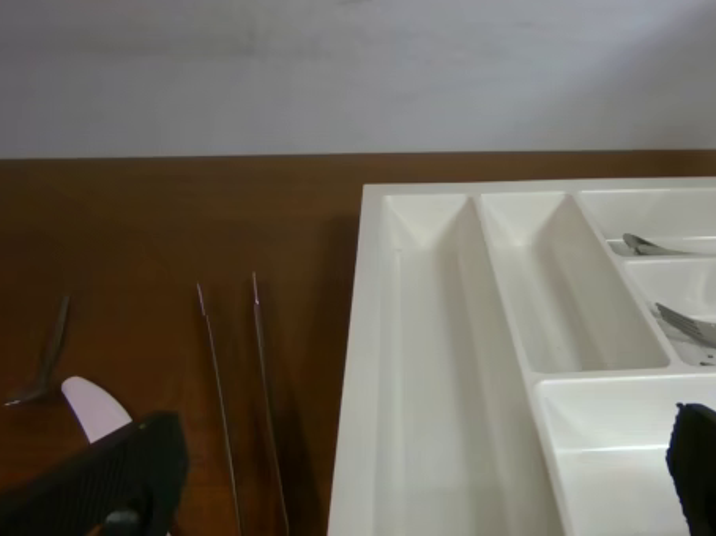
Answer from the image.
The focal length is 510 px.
Prompt: If a perception system reported the thin metal utensil at (37, 388)'s side relative to the gripper in the camera view without error, which side would it report, right or left?
Response: left

Prompt: From the camera's view, which side of the gripper, left or right, is the same side the thin metal utensil at (37, 388) is on?
Response: left

Prompt: Drag the white tray at (519, 379) horizontally toward the nearest side edge of the frame. Which of its sides is at the back, right or left?
Response: left

